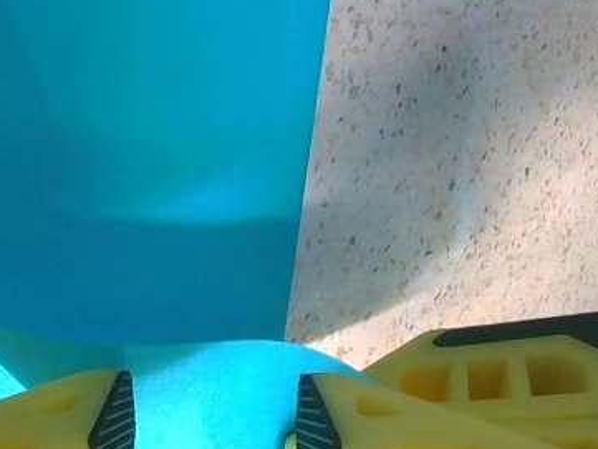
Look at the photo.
Please tell me whether point (x=573, y=48) or point (x=587, y=352) is farther from the camera.
Point (x=573, y=48).
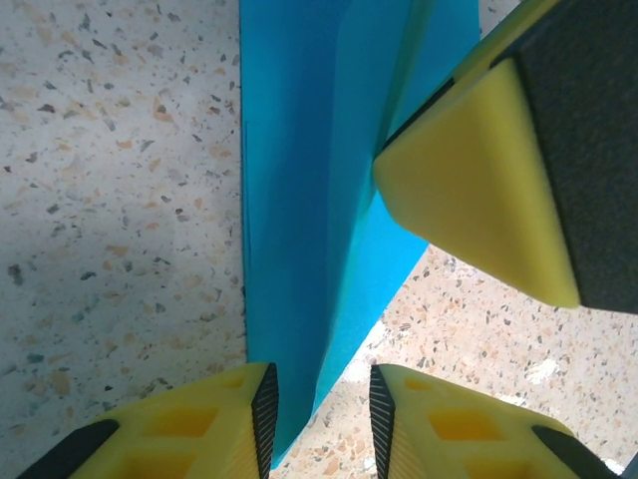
Please tell me whether point (x=542, y=390) or point (x=274, y=240) is farther from the camera.
Point (x=542, y=390).
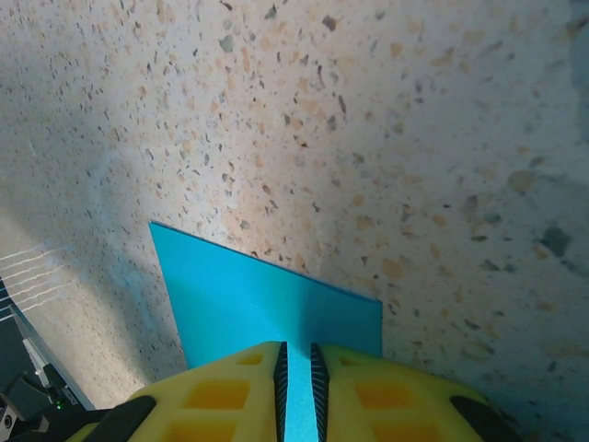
Please tell me whether point (x=339, y=119) or point (x=144, y=110) is farther from the camera.
Point (x=144, y=110).
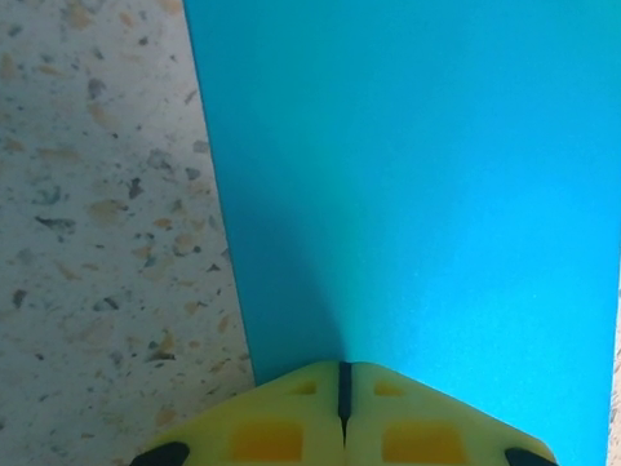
Please tell me whether point (x=125, y=18) or point (x=506, y=96) is farther from the camera.
Point (x=506, y=96).
